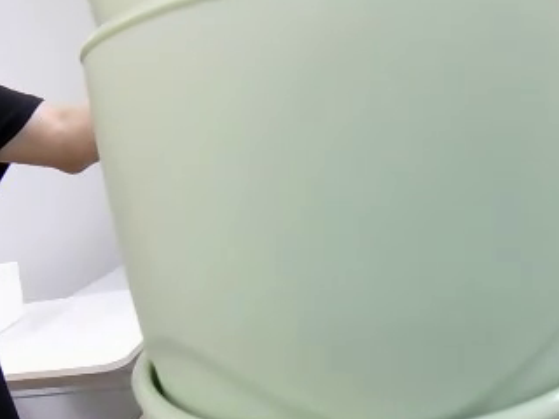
Is the cups seen at (353,309) or pixel (35,227) the nearer one? Reply in plain English. -> That would be the cups seen at (353,309).
Could you work out the distance between pixel (500,112) and the cups seen at (353,309)? Reply in plain English. -> Roughly 26 mm.
What is the direct line distance between pixel (35,227) and pixel (72,238)? Reply in plain English. -> Looks like 311 mm.
Tell me the distance between the camera and pixel (500,194). Reply in plain English. -> Estimated at 64 mm.
How far does pixel (486,269) lie from the point of view of this shot? Reply in plain English. -> Estimated at 65 mm.
I'm checking: pixel (72,238) further than 5700 mm from the camera? -> nope
How far does the camera sit from pixel (500,112)? Reply in plain English. -> 63 mm from the camera.
